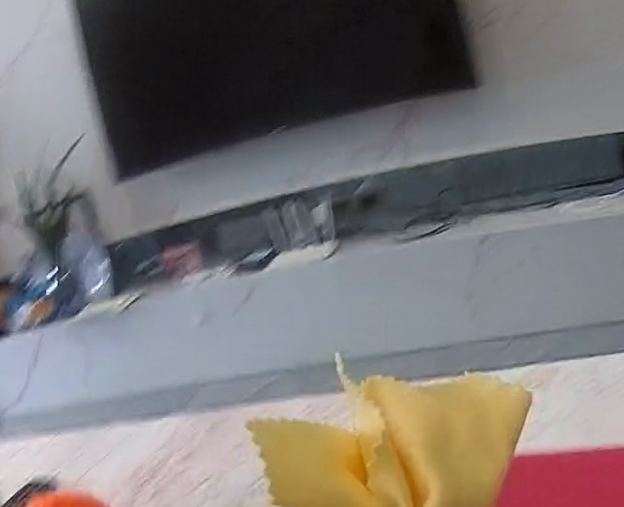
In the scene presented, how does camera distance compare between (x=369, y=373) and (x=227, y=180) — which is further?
(x=227, y=180)

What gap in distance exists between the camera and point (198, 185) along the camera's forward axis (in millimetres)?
2231

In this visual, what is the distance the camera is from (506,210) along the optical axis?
1913mm

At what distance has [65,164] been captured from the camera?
7.736 ft

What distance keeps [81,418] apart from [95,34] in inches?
49.87

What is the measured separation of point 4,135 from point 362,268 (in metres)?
1.520

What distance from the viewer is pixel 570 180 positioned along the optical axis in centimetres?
189.0

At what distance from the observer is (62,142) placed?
2338mm

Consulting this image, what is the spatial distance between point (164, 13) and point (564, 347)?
1.531 meters

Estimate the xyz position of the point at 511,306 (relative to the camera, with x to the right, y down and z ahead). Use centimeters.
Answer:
(53.1, 13.4, 177.1)

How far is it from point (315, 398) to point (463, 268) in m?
1.138

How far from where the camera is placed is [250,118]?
2.016 metres

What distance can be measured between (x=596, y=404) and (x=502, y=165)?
58.63 inches

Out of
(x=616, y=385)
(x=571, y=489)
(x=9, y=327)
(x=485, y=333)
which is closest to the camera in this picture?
(x=571, y=489)

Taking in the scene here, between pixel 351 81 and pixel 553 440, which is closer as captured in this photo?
pixel 553 440

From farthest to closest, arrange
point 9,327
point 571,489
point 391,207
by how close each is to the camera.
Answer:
point 9,327 > point 391,207 > point 571,489

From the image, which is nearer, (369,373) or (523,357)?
(523,357)

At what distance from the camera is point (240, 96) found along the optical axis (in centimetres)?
200.8

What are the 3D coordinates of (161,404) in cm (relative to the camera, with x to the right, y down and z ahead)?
(-47.6, 45.3, 206.1)

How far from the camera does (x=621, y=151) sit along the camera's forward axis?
5.971 feet

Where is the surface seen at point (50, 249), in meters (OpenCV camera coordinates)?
(-0.926, -0.045, 2.293)

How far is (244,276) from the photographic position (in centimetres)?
198.4

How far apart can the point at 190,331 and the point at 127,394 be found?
36.6 cm
